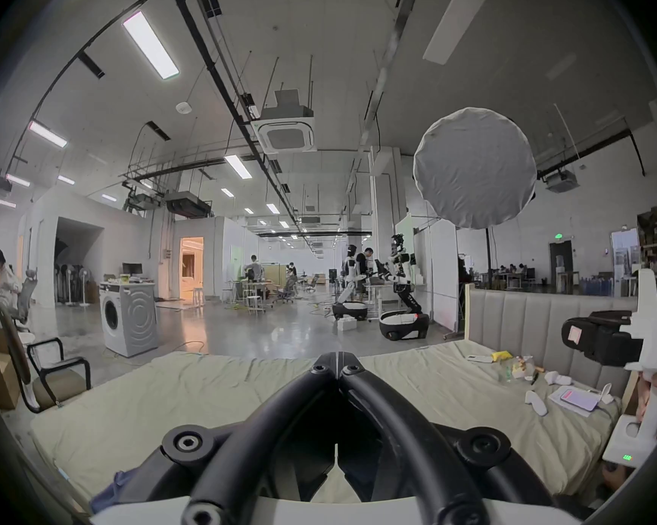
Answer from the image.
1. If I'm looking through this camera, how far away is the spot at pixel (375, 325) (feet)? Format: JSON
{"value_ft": 12.6}
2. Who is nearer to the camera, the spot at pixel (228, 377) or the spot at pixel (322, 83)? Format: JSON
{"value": "spot at pixel (228, 377)"}
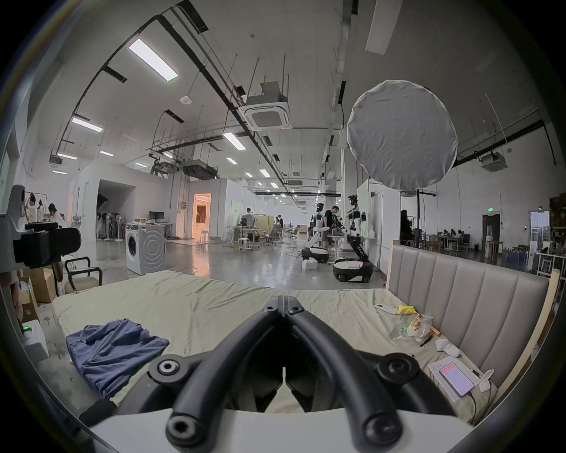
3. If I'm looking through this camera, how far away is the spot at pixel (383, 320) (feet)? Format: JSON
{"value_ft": 2.2}
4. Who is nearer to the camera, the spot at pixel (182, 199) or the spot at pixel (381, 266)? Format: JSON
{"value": "spot at pixel (381, 266)"}
